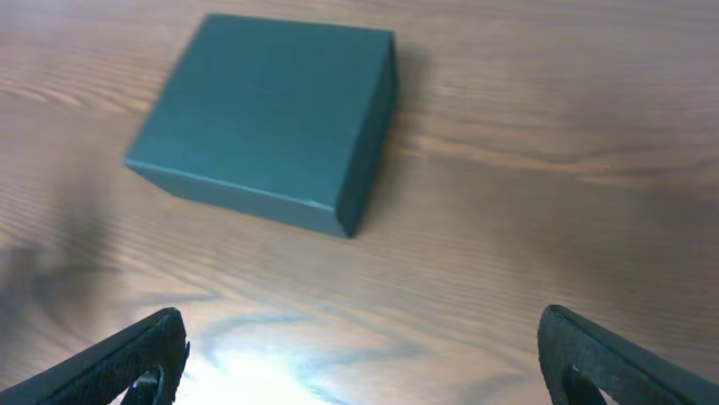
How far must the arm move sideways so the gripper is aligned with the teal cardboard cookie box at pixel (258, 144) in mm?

left by 81 mm

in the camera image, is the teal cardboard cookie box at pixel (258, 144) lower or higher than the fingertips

higher

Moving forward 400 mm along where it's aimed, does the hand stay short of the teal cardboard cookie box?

no

